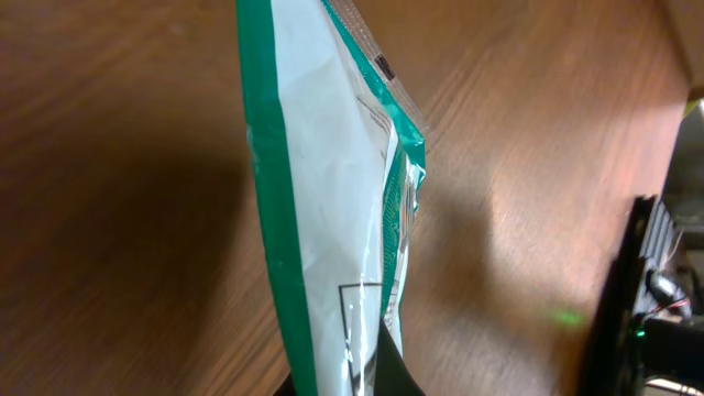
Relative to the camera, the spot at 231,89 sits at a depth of 20 cm.
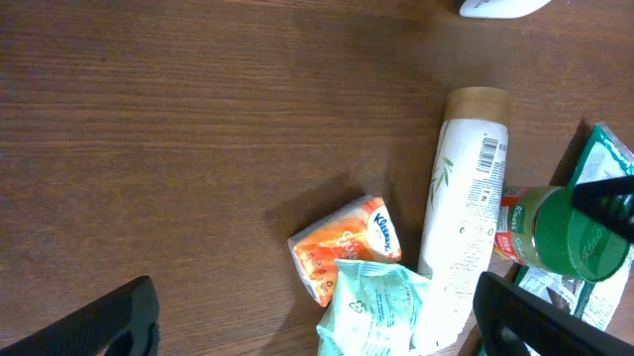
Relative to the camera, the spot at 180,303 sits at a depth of 22 cm.
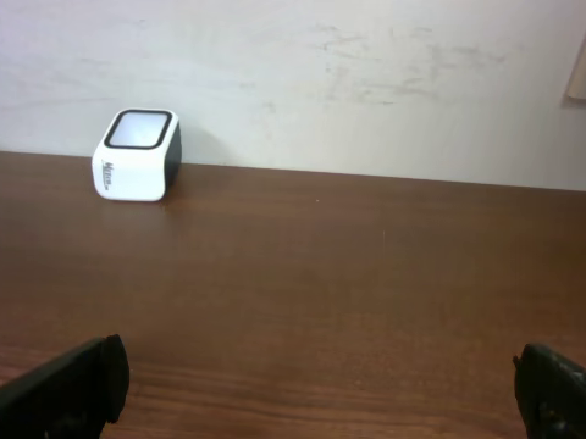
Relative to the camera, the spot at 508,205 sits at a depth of 55 cm.
